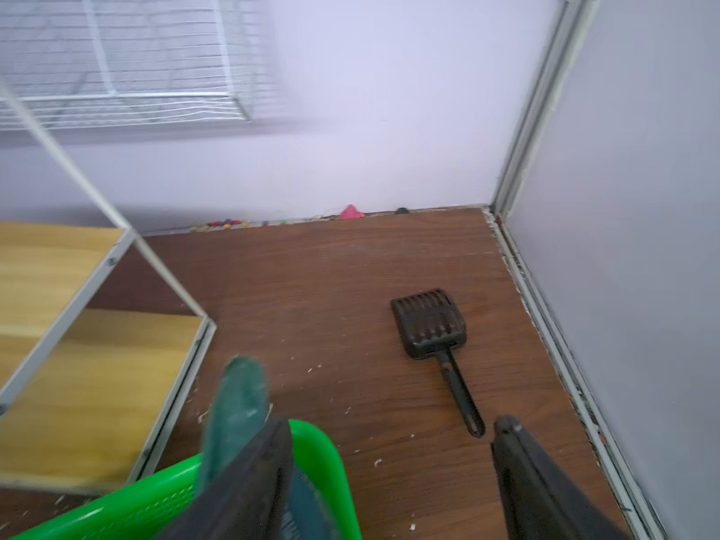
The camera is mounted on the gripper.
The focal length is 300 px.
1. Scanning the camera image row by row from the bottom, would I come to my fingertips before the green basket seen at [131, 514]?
No.
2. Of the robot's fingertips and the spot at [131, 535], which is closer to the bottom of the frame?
The spot at [131, 535] is nearer the bottom of the frame than the robot's fingertips.
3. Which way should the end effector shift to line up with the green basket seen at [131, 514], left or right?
Should be left.
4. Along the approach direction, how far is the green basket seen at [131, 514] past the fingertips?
Something like 3.2 inches.
